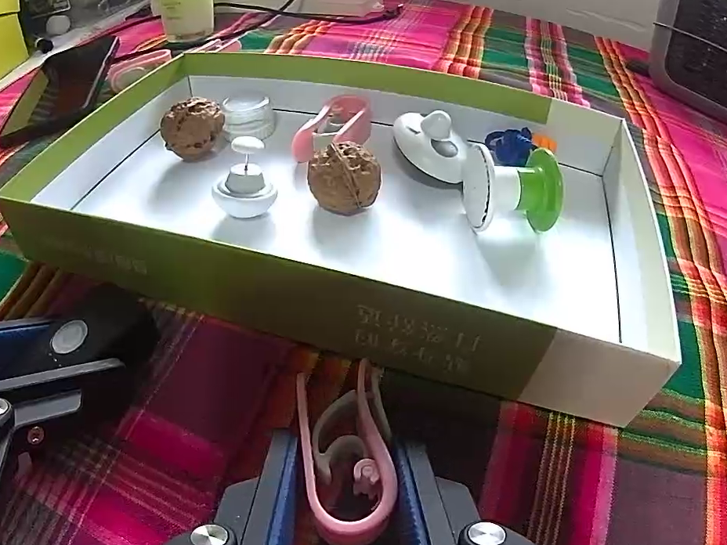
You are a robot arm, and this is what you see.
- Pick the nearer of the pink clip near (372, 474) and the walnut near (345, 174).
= pink clip
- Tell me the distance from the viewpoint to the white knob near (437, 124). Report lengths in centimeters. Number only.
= 18.9
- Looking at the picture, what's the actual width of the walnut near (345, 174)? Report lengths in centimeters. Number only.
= 2.8
